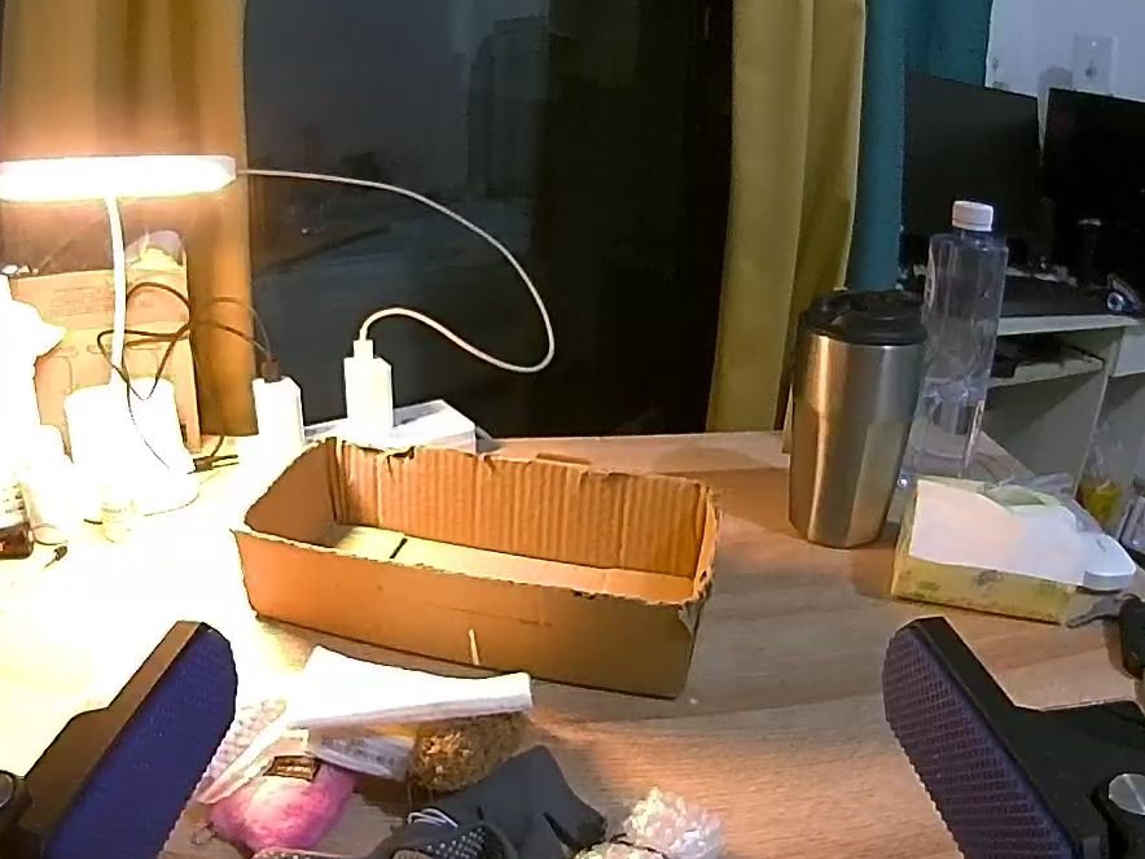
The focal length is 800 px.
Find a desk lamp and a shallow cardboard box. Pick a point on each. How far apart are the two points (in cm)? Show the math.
Desk lamp: at (119, 424), depth ≈ 54.3 cm
Shallow cardboard box: at (617, 570), depth ≈ 49.9 cm
Offset in the image plane ≈ 38.2 cm
Depth offset = 54.3 - 49.9 = 4.4 cm
Straight-line distance = √(offset in the image plane² + depth offset²) = √(38.2² + 4.4²) = 38.5 cm
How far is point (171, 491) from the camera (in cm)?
55.4
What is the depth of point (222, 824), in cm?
27.9
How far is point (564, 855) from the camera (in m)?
0.286
